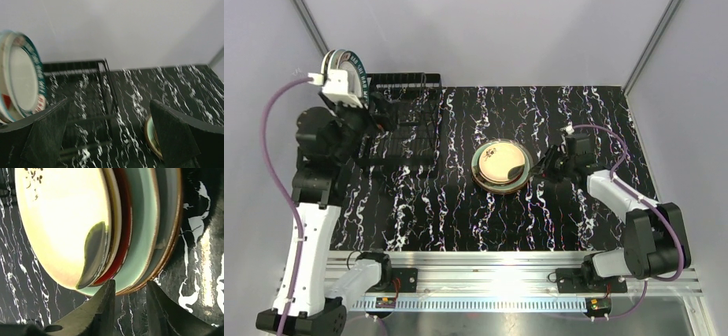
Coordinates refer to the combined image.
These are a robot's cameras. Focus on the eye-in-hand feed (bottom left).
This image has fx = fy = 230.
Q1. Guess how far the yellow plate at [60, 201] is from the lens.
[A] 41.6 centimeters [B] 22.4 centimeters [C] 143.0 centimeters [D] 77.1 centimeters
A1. B

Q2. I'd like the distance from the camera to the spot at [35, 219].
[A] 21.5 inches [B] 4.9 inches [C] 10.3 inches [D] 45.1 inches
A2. C

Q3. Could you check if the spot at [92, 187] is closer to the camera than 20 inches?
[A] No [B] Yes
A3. B

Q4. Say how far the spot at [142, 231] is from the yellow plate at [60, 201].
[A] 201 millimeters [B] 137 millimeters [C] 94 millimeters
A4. C

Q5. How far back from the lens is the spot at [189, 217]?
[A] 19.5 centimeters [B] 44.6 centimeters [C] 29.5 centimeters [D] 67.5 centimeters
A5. A

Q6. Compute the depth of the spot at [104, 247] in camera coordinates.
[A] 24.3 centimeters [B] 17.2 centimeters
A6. B

